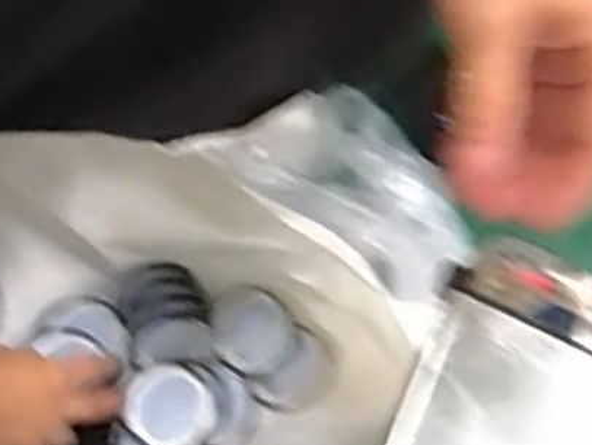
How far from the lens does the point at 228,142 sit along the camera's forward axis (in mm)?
672

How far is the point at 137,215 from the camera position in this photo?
59.9 cm

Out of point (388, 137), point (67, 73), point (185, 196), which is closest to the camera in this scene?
point (67, 73)

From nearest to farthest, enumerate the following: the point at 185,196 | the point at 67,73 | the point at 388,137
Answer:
the point at 67,73, the point at 185,196, the point at 388,137

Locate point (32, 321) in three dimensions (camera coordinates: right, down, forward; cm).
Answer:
(-19.8, 7.5, 65.8)

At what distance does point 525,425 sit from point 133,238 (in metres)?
0.29

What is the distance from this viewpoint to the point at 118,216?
1.977 ft

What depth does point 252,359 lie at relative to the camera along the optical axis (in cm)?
68.8

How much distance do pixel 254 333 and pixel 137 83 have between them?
9.92 inches

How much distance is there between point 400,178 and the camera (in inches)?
25.81

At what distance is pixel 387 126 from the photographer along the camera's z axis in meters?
0.66

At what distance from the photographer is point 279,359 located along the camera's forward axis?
27.14 inches

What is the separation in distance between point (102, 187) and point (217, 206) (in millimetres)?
84

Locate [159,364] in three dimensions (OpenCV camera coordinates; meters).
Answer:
(-0.103, 0.107, 0.675)

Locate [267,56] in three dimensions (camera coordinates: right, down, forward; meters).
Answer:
(-0.016, -0.091, 0.494)

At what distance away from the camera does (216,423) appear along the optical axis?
661 mm

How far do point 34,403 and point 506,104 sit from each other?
1.136ft

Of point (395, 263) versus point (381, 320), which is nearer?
point (381, 320)

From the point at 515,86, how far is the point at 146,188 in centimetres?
32.5

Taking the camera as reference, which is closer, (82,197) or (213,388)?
(82,197)

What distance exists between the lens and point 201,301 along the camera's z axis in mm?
673

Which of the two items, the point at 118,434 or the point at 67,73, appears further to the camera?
the point at 118,434
